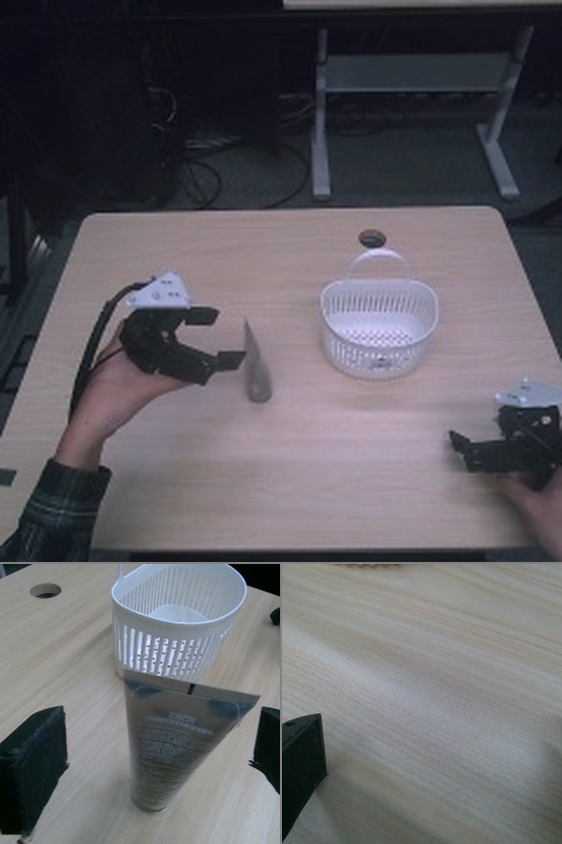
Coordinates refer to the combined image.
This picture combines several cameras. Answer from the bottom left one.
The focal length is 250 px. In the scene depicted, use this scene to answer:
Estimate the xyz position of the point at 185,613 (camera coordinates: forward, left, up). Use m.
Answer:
(0.363, -0.065, 0.130)

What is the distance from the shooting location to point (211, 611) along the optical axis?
332 millimetres

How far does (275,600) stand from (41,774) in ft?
1.696

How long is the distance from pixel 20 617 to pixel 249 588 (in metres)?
0.412

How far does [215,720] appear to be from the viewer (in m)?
0.115

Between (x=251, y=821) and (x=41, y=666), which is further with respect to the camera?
(x=41, y=666)

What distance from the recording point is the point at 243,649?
0.364 metres

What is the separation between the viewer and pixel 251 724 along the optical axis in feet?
0.931

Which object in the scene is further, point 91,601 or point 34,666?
point 91,601

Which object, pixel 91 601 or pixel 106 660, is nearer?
pixel 106 660

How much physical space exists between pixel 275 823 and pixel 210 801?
2.30 inches

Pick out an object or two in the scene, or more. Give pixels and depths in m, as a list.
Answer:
- tube (172, 744): 0.130 m
- basket (166, 652): 0.244 m

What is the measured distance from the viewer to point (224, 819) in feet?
0.714

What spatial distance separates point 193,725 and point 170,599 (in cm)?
28.3

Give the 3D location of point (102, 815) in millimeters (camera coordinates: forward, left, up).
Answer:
(211, 32, -93)

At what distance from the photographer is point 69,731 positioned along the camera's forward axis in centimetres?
25.8

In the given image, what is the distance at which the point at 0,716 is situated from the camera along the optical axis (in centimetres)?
26.1

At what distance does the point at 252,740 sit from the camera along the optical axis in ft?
0.886
